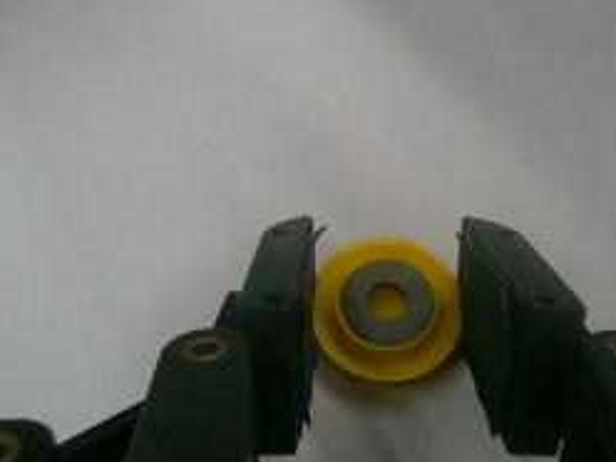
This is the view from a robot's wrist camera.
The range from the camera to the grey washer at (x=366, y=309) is 3.5 inches.
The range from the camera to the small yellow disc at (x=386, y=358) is 3.5 inches.
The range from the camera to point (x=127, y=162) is 5.2 inches.
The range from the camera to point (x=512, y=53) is 5.8 inches.
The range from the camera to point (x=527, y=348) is 2.6 inches.
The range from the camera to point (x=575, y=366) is 2.5 inches.
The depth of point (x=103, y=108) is 5.6 inches.
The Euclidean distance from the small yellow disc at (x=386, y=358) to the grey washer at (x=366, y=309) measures 0.4 inches.
